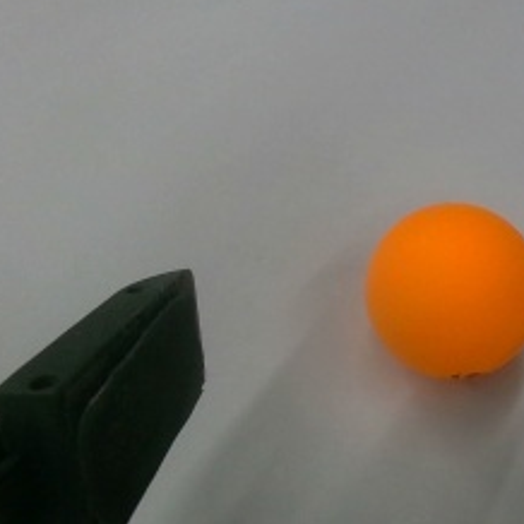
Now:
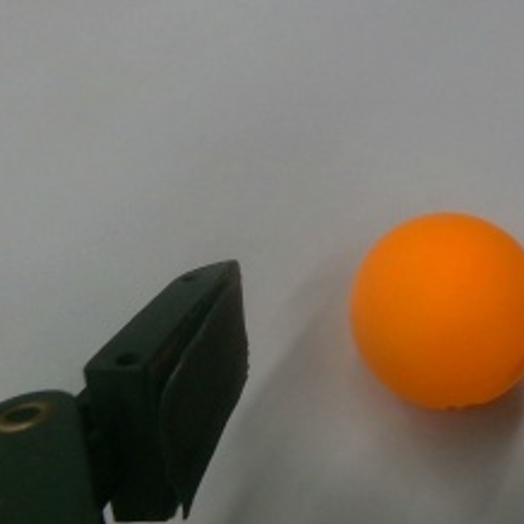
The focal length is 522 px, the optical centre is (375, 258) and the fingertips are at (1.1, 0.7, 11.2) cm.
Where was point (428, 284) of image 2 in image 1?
[437, 266]
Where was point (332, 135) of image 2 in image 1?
[341, 139]
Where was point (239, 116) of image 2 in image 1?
[251, 122]
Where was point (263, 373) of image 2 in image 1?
[280, 356]
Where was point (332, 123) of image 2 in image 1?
[341, 127]
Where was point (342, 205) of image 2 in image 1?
[352, 203]
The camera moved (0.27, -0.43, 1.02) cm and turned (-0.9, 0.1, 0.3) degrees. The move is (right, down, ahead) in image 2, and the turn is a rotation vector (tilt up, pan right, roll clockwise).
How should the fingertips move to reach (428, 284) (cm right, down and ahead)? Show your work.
Same point in image 1: (437, 266)
Lens distortion: small
Without the rotation = (437, 266) rotated by (0.9, -0.1, -0.3) degrees = (436, 257)
Shift in y = 257 − 284 = -27 px
Pixels from centre = 257 − 258 = -1 px
Depth = (focal length × move down − pixels from centre × move ahead) ÷ shift = (522 × (-0.43) − (-1) × 1.02) ÷ (-27) = (-224.46 − (-1.02)) ÷ (-27) = -223.44 ÷ (-27) = 8.3 cm
Right of the camera = (x − centre x) × depth ÷ focal length = (428 − 375) × 8.3 ÷ 522 = 0.8 cm
Down from the camera = (y − centre y) × depth ÷ focal length = (284 − 258) × 8.3 ÷ 522 = 0.4 cm
From the fingertips = (right, down, depth) − fingertips = (0.8, 0.4, 8.3) − (1.1, 0.7, 11.2) = (-0.3, -0.3, -2.9) cm
Between the fingers? maybe
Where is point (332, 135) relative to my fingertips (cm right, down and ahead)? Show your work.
Same point in image 1: (341, 139)
Lens distortion: small
Without the rotation = (341, 139) rotated by (0.9, -0.1, -0.3) degrees = (339, 131)
Shift in x = 339 − 332 = 7 px, too small to triangulate
Depth by eye ≈ 16.5 cm
Right of the camera = (x − centre x) × depth ÷ focal length = (332 − 375) × 16.5 ÷ 522 = -1.4 cm
Down from the camera = (y − centre y) × depth ÷ focal length = (135 − 258) × 16.5 ÷ 522 = -3.9 cm
From the fingertips = (right, down, depth) − fingertips = (-1.4, -3.9, 16.5) − (1.1, 0.7, 11.2) = (-2.5, -4.6, 5.3) cm
Between the fingers? no
